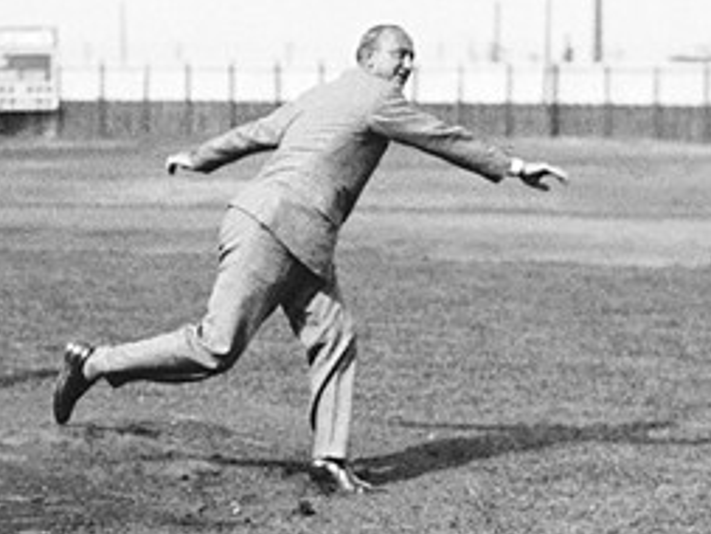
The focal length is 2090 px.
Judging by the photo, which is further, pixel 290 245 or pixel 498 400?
pixel 498 400

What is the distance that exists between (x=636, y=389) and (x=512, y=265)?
8.16 meters

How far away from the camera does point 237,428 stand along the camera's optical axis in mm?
9177

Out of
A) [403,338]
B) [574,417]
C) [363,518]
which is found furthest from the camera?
[403,338]

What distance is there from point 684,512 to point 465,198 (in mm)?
24902

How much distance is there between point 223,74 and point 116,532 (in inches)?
2493

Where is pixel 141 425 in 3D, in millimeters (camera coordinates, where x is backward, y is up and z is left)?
(-8823, -669, 901)

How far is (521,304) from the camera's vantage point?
51.5ft

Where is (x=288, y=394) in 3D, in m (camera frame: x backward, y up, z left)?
(-10.79, -0.66, 0.35)

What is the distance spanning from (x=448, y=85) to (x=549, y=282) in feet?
168

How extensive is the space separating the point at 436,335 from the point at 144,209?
602 inches

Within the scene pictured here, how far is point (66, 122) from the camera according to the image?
68.4m

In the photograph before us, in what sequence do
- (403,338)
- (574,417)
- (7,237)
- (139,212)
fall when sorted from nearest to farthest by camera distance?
(574,417) → (403,338) → (7,237) → (139,212)

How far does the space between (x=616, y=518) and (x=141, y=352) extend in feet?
6.15

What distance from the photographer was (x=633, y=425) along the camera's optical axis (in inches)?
388

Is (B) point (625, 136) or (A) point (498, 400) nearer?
(A) point (498, 400)

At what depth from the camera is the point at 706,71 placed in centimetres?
6454

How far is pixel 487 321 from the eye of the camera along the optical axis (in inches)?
571

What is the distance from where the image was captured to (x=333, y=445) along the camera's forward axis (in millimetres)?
7926

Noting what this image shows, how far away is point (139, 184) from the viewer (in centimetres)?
3609

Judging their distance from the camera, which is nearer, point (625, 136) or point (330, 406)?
point (330, 406)

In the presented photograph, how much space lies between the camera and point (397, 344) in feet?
43.1

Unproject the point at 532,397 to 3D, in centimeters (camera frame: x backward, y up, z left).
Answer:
(-1079, -67, -91)
